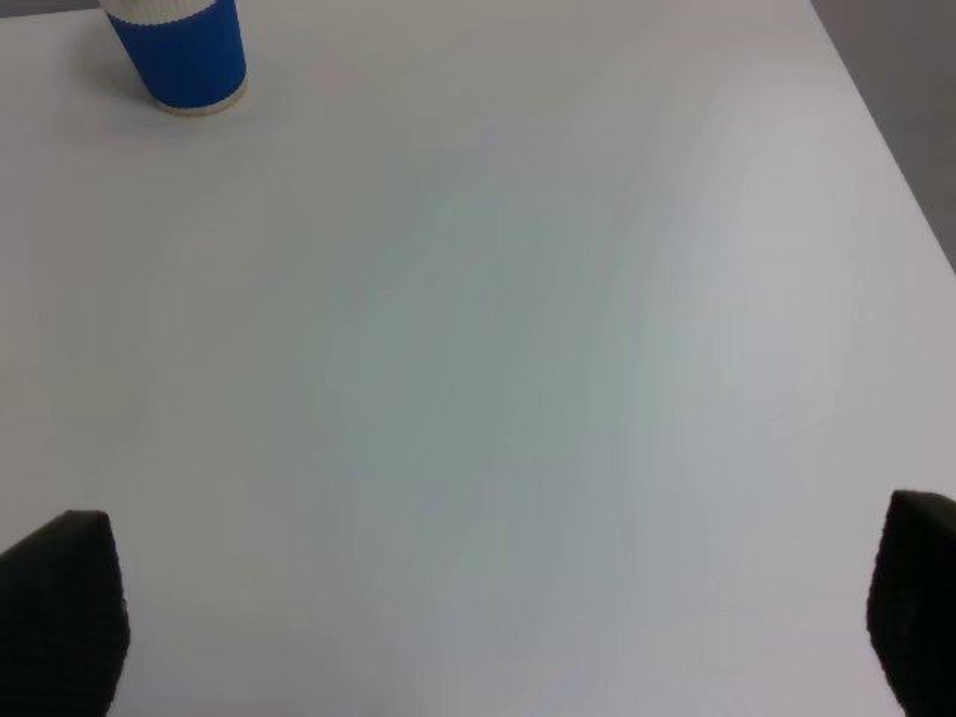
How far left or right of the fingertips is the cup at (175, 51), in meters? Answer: left 0.158
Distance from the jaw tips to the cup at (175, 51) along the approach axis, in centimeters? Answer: 39.8
